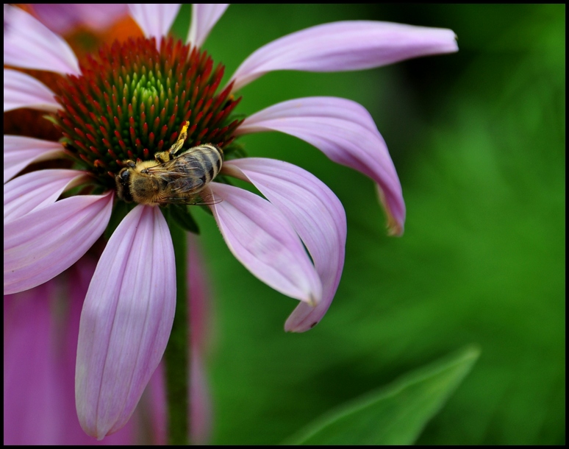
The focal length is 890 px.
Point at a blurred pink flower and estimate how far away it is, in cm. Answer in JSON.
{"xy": [56, 358], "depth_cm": 14.8}
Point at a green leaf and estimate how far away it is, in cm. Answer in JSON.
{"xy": [392, 407], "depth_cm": 13.0}
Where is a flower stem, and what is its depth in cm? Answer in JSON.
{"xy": [179, 347], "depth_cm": 12.2}
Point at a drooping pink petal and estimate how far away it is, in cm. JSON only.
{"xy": [126, 320], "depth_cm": 10.4}
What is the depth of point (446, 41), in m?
0.132
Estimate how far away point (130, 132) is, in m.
0.127
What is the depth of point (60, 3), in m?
0.176
